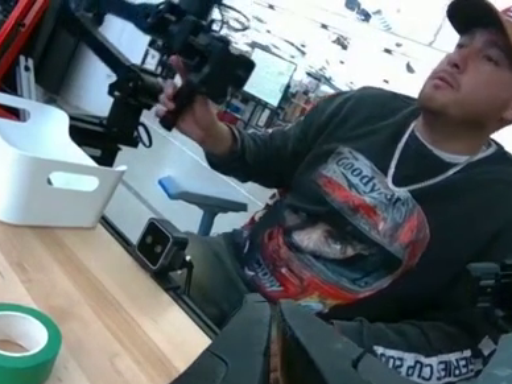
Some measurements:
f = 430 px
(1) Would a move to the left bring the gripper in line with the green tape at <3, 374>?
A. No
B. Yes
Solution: B. Yes
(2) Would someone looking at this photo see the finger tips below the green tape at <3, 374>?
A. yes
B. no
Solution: B. no
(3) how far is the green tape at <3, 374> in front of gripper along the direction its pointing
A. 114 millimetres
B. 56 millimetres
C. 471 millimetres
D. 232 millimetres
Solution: A. 114 millimetres
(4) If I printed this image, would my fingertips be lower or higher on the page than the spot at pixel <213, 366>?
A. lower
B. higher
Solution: B. higher
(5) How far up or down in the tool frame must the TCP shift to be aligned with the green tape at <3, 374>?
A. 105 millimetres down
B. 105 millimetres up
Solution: A. 105 millimetres down
